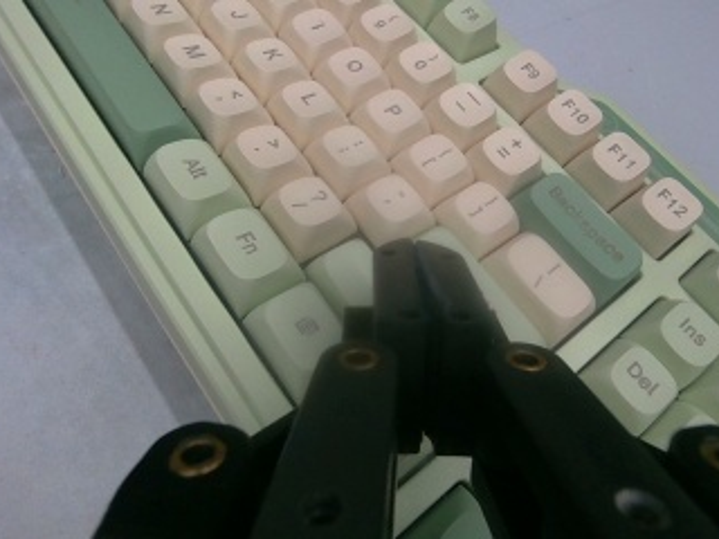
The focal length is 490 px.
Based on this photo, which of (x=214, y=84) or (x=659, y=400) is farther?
(x=214, y=84)

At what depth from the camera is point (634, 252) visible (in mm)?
123

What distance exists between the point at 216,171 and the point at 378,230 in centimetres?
4.1

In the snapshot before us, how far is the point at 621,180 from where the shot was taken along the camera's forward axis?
0.434 ft

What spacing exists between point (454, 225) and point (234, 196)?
0.178ft

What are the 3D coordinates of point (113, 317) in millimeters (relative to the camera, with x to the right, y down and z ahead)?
(-61, 12, 123)

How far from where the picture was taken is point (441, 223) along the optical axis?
0.125 meters

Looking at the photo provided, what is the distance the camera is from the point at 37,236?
0.425ft

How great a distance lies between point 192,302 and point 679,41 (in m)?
0.290

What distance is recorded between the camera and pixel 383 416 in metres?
0.059

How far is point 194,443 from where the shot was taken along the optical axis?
0.196ft

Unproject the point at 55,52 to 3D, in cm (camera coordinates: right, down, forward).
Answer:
(-8.2, -5.8, 13.3)

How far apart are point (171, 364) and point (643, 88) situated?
0.779ft

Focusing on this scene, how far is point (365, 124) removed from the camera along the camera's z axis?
135 millimetres

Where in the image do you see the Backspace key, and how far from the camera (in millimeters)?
(583,232), 124 millimeters

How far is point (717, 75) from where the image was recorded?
0.249 metres

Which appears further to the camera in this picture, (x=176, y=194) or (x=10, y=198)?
(x=10, y=198)

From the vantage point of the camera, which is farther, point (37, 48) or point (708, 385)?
point (37, 48)
